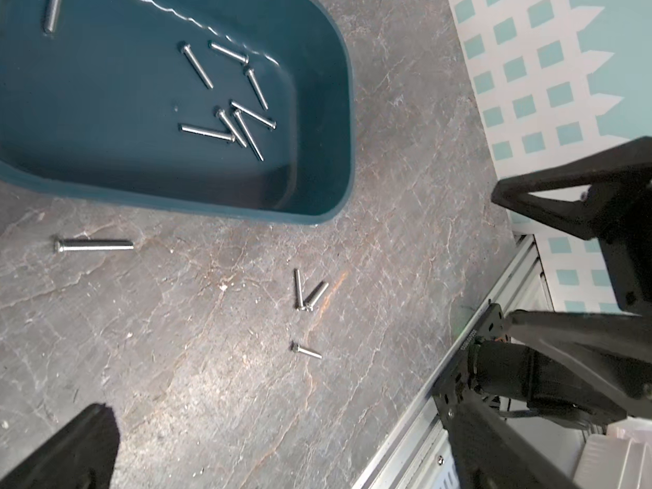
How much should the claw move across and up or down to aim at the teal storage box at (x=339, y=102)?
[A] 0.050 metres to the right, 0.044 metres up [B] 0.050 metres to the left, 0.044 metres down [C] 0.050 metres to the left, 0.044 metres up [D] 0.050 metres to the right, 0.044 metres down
A
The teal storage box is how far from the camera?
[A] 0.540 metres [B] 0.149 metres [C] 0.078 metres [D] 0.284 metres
D
